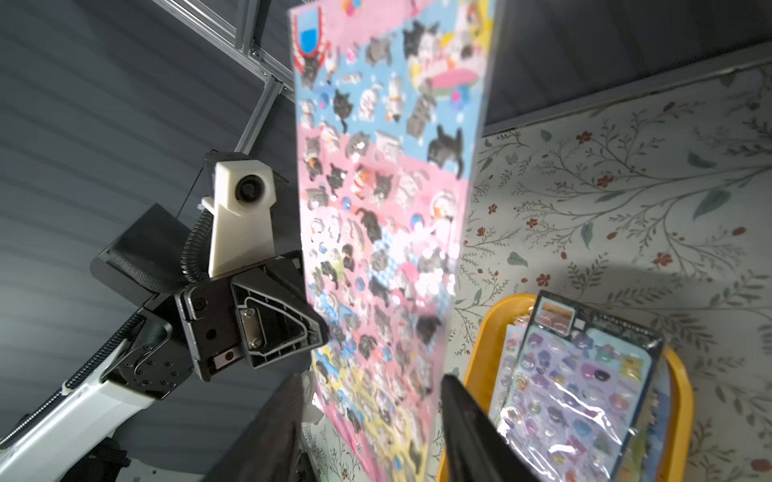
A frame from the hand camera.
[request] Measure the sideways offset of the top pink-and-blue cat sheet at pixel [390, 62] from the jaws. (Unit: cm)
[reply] right 0.4
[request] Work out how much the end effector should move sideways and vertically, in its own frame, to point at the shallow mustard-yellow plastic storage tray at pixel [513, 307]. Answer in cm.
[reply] right 15.4 and down 11.3
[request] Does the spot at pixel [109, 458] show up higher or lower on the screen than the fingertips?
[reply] lower
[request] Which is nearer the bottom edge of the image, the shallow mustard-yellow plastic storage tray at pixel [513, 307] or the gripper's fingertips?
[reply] the gripper's fingertips
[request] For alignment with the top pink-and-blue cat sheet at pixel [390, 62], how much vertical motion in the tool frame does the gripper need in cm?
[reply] up 9.5
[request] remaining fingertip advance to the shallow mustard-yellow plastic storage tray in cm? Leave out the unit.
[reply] 17.6
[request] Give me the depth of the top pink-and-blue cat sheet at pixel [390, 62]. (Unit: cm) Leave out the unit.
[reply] 8.4
